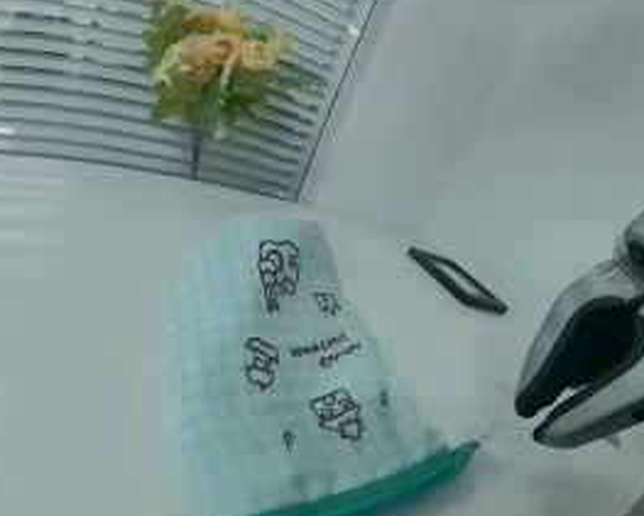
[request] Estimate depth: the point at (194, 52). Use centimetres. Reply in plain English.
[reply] The distance between the lens and the point at (194, 52) is 41.7 centimetres.
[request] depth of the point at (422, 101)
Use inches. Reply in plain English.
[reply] The estimated depth of the point at (422, 101) from the camera is 27.0 inches.
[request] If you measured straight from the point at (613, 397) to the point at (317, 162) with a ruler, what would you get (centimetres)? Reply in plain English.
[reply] The point at (613, 397) and the point at (317, 162) sit about 58.2 centimetres from each other.
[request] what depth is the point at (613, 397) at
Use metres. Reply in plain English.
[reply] From where the picture was taken, the point at (613, 397) is about 0.165 metres away.
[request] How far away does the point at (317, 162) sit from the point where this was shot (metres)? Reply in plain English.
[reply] The camera sees the point at (317, 162) at a depth of 0.670 metres.
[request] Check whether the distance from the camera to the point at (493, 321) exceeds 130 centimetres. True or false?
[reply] False.
